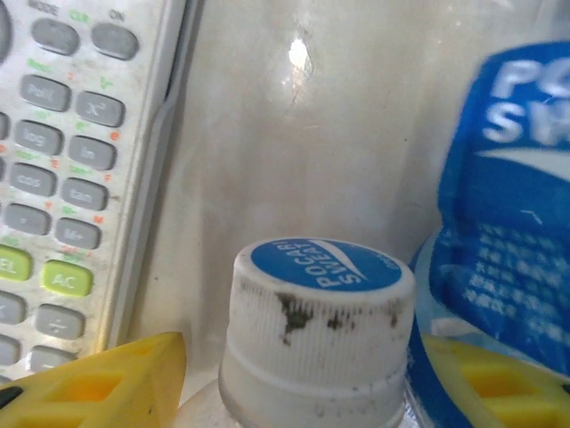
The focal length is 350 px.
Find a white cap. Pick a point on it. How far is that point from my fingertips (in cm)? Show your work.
Where the fingertips would meet: pixel (287, 350), depth ~ 9.3 cm
White cap: pixel (315, 356), depth ~ 5.9 cm
Forward = object depth - fingertip depth = 5.9 - 9.3 = -3.4 cm
Right of the fingertips ~ 0.4 cm
Down from the fingertips ~ -1.2 cm
Distance = sqrt(forward**2 + right**2 + down**2) = sqrt((-3.4)**2 + 0.4**2 + (-1.2)**2) = 3.6 cm
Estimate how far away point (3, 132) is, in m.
0.074
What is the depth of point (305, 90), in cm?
8.5
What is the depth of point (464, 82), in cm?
8.4
